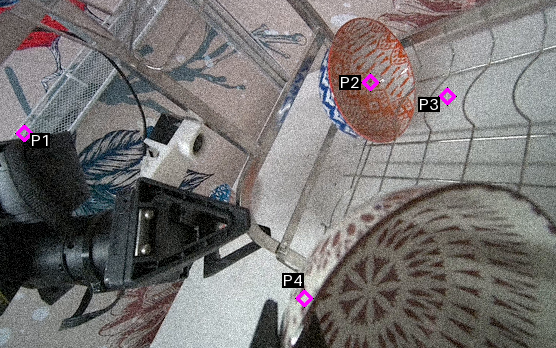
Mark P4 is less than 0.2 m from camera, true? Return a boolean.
true
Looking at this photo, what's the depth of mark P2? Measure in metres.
Roughly 0.294 m from the viewpoint.
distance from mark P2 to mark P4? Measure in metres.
It's about 0.280 m.
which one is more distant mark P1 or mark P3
That would be mark P1.
